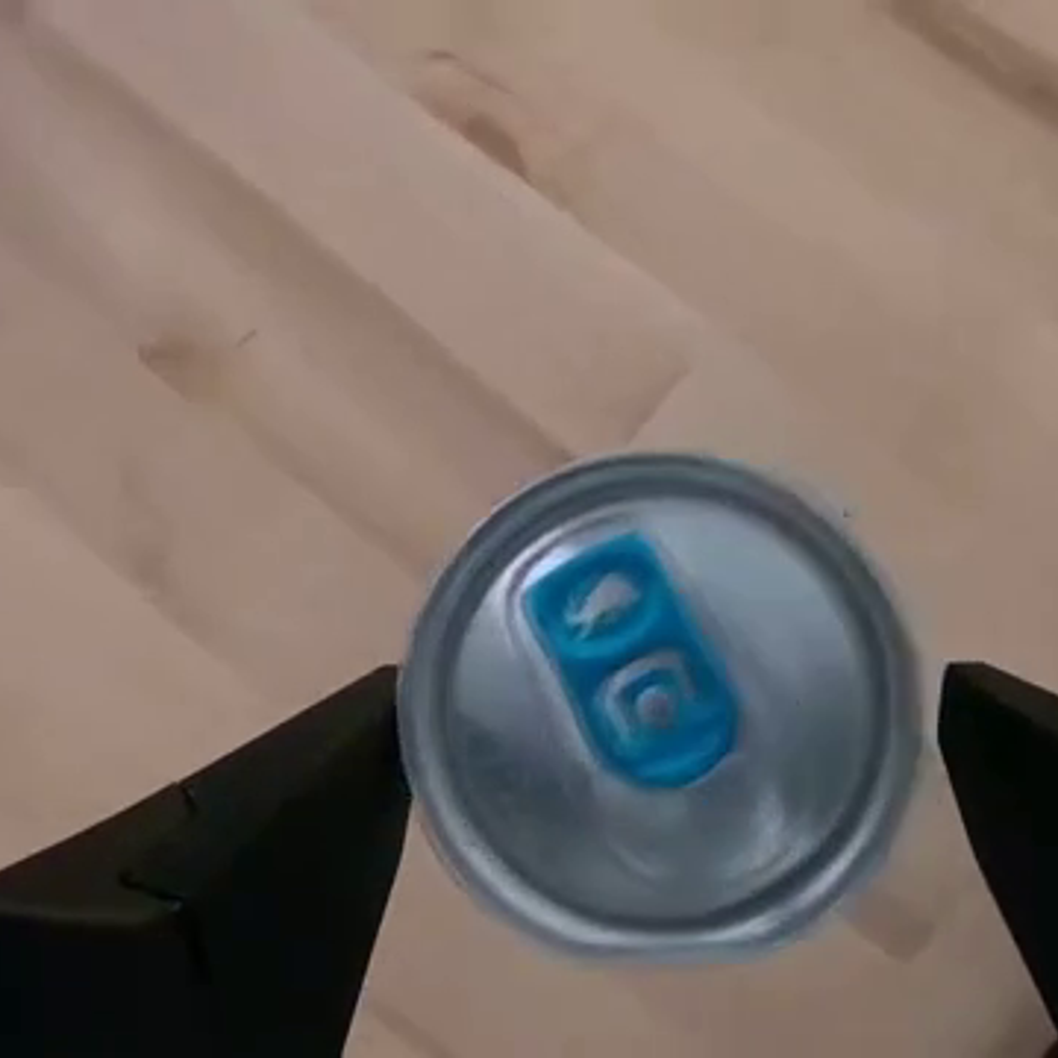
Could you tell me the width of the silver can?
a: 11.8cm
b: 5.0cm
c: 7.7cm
b
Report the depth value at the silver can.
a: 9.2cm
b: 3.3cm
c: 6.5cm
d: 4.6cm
a
